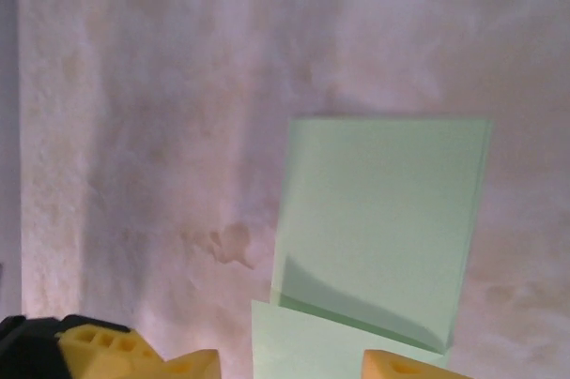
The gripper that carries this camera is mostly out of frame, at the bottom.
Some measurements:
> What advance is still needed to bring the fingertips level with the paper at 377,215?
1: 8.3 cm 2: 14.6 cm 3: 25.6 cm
1
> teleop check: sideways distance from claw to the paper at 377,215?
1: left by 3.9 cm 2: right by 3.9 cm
2
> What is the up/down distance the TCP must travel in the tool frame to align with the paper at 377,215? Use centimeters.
up by 0.6 cm
